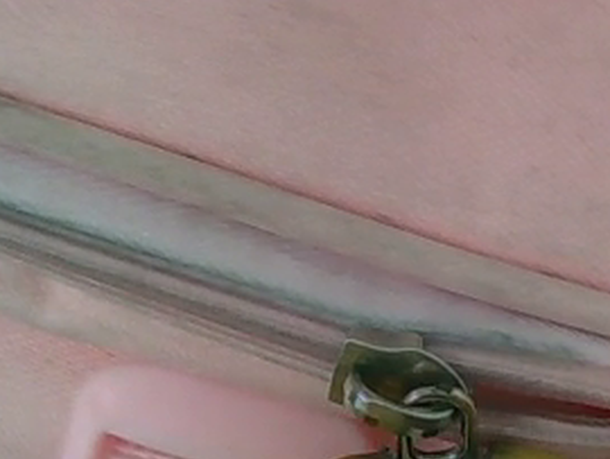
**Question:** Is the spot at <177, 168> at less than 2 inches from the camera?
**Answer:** No

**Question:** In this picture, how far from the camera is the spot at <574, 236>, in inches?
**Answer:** 3.4 inches

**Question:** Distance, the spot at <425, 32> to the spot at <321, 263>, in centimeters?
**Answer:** 2.7 centimeters

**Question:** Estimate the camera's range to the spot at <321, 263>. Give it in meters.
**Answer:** 0.089 meters

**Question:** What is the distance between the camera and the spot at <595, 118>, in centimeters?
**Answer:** 8.9 centimeters

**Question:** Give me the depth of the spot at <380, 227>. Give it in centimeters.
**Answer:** 8.8 centimeters

